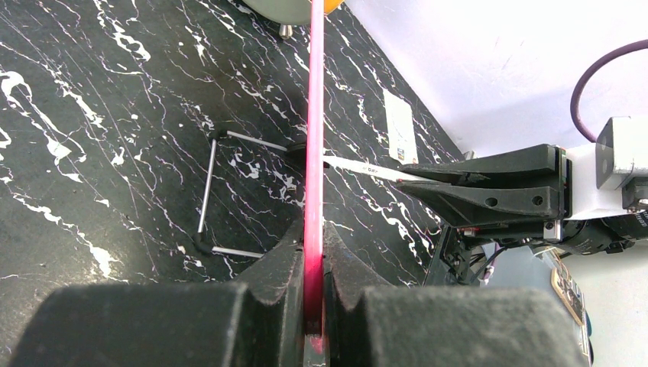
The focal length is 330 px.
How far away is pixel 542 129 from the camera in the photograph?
29.18 inches

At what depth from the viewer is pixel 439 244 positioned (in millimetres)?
607

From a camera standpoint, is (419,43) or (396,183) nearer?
(396,183)

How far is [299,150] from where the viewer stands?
44.3cm

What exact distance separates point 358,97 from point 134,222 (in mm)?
460

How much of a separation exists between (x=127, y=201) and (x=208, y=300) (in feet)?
1.09

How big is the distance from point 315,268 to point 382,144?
545 millimetres

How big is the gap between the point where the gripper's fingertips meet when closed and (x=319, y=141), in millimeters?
44

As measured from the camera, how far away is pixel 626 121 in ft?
0.71

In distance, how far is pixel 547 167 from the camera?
10.08 inches

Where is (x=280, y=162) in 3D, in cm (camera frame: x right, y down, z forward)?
(-5.1, -3.3, 45.3)

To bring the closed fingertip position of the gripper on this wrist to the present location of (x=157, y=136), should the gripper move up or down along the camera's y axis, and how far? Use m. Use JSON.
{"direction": "up", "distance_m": 0.073}

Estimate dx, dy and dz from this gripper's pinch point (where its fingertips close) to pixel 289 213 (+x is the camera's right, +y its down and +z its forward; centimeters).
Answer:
(-3.4, 1.7, 28.1)

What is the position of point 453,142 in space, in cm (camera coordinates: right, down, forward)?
(35.2, -11.5, 85.6)

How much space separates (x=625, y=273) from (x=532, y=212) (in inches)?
50.19

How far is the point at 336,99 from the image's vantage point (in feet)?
1.94

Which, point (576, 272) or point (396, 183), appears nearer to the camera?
point (396, 183)

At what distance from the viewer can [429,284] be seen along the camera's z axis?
0.55 m

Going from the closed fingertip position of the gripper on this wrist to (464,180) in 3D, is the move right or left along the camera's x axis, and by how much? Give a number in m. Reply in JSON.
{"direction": "right", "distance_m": 0.138}

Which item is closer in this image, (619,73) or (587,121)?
(619,73)

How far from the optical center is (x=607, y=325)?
106.1 cm

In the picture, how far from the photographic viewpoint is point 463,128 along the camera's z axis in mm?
825

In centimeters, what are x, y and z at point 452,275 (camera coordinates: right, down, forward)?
(24.6, 16.2, 60.1)

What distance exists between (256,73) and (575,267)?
1335 millimetres

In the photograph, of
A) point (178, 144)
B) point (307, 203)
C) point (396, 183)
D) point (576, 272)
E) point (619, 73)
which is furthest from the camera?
point (576, 272)

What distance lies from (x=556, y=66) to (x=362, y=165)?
612mm

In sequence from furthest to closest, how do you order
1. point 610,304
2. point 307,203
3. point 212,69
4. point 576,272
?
point 576,272
point 610,304
point 212,69
point 307,203
